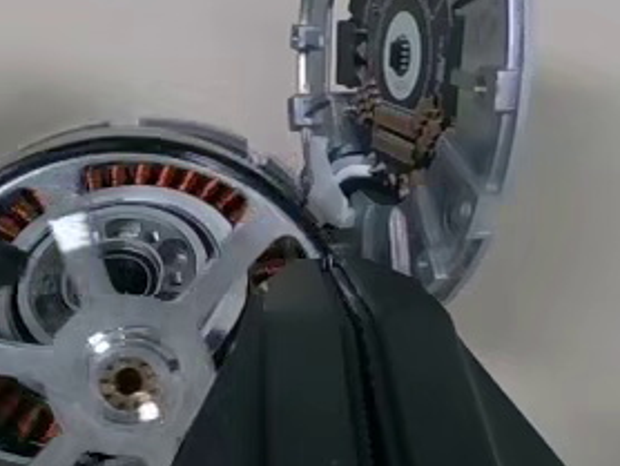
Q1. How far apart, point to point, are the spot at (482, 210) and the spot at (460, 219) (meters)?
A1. Around 0.006 meters.

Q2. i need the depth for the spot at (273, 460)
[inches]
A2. About 2.5 inches from the camera.

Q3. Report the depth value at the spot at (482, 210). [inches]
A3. Estimated at 4.1 inches.

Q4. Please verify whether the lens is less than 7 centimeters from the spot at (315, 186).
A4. no

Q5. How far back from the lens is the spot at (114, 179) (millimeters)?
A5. Close to 149 millimeters.

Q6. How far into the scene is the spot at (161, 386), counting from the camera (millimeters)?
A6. Somewhere near 129 millimeters.

